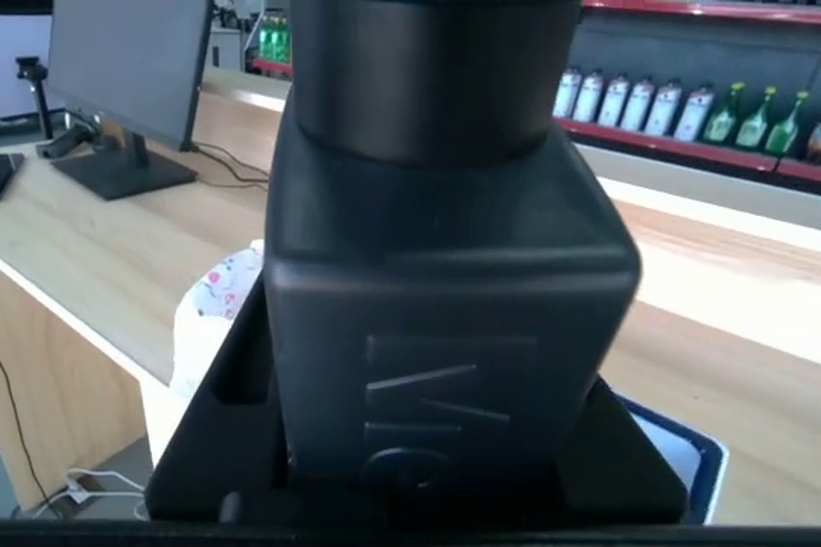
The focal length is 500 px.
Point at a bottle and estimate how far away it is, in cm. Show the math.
Pixel: (783, 134)
Endpoints: (773, 153), (804, 92)
Apparent size = sqrt((804 - 773)^2 + (153 - 92)^2) = 68 px
Physical size ≈ 22.1 cm
Distance = focal length * physical size / apparent size = 500 * 22.1 / 68 = 162.5 cm
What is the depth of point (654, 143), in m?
1.822
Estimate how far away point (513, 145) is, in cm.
6.0
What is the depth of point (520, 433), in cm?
6.5
